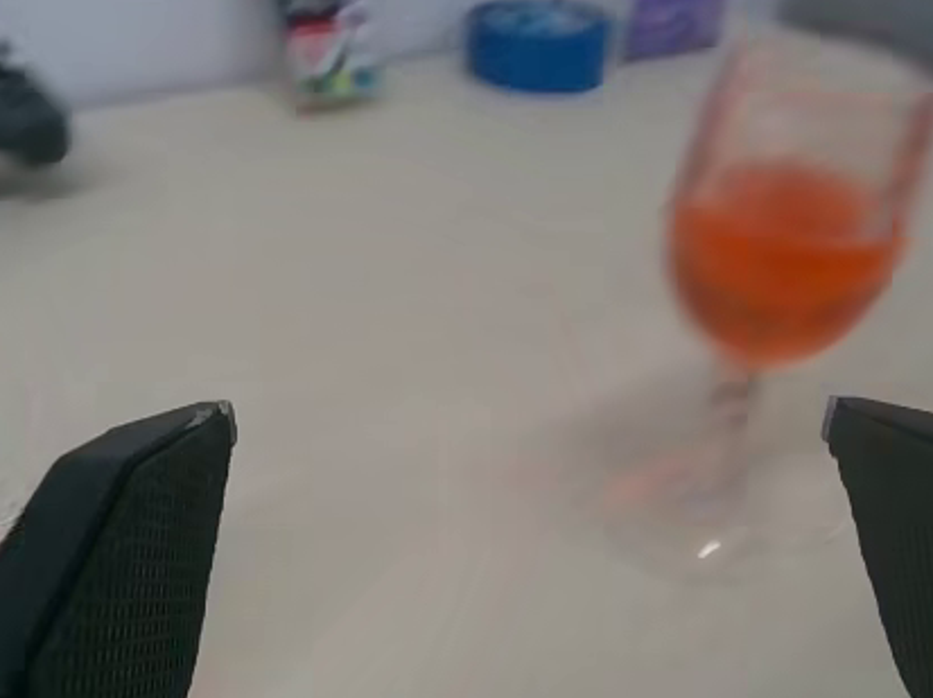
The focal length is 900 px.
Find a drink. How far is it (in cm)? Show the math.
Location: (798, 288)
Endpoints: (685, 306), (880, 201)
Span in pixels = √((880 - 685)² + (306 - 201)²) = 221 px
True span ≈ 5.9 cm
Depth = focal length × true span / span in pixels = 900 × 5.9 / 221 = 24.0 cm
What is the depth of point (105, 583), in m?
0.069
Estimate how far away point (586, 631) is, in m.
0.293
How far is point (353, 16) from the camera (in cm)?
64.9
